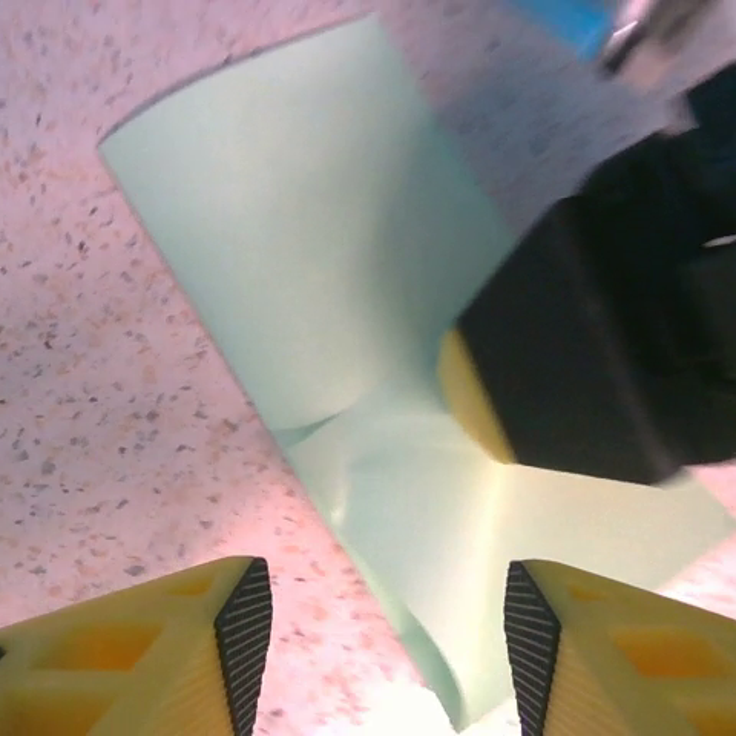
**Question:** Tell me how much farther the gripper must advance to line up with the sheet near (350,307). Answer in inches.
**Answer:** 3.8 inches

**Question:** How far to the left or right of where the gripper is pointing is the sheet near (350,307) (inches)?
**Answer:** Left by 0.5 inches

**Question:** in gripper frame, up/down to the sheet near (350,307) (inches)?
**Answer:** Up by 0.3 inches

